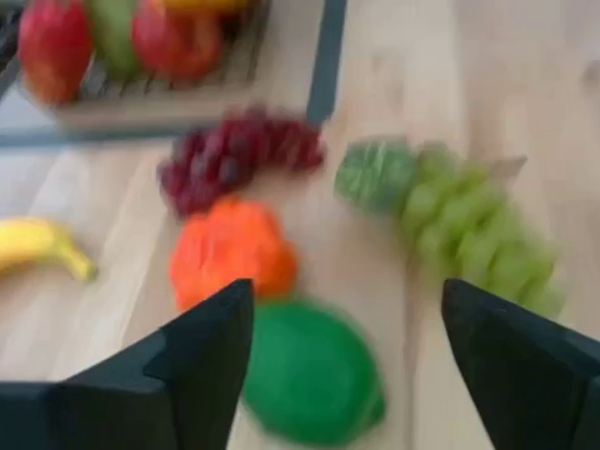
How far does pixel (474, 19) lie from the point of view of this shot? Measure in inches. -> Maybe 14.9 inches.
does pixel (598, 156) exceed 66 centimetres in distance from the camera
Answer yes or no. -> no
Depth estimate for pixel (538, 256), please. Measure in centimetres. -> Somewhere near 19.9 centimetres.
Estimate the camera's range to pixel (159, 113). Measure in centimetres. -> That's 40.1 centimetres.
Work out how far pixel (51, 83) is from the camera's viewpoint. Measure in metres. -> Its depth is about 0.405 metres.
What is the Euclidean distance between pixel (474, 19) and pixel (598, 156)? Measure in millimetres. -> They're about 185 millimetres apart.
